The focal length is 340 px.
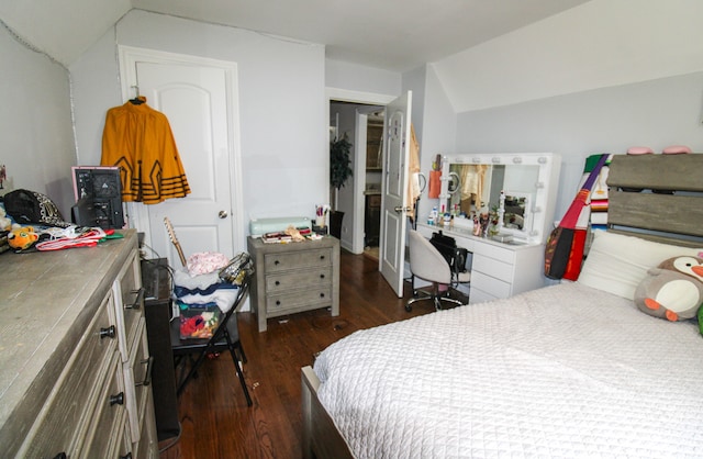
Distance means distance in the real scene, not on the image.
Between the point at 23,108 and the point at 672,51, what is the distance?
3.55m

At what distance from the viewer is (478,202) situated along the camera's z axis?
133 inches

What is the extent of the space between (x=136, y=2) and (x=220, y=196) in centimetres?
144

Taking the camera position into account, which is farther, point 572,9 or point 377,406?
point 572,9

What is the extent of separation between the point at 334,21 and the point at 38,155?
6.76 ft

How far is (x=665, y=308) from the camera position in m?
1.74

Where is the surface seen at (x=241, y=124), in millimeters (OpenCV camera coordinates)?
(-934, -887, 2869)

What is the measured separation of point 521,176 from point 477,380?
231 centimetres

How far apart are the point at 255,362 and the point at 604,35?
3232 millimetres

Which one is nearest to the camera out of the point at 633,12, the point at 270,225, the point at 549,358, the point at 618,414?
the point at 618,414

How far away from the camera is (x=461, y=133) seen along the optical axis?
3791mm

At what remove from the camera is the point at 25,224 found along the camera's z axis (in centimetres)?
117

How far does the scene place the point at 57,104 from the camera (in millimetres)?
2053

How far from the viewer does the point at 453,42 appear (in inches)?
117

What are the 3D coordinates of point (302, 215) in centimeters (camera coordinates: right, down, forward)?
(-47, -13, 328)

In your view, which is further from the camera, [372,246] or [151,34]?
[372,246]

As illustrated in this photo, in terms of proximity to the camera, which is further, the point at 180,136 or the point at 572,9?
the point at 180,136

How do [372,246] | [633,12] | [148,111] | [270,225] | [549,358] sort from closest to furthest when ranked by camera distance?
[549,358], [633,12], [148,111], [270,225], [372,246]

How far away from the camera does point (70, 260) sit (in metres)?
0.95

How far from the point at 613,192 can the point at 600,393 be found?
5.83 ft

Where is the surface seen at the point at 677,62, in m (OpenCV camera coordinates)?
(2.02, -1.04, 2.11)

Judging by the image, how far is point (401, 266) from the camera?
3389mm

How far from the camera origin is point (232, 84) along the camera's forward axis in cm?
279
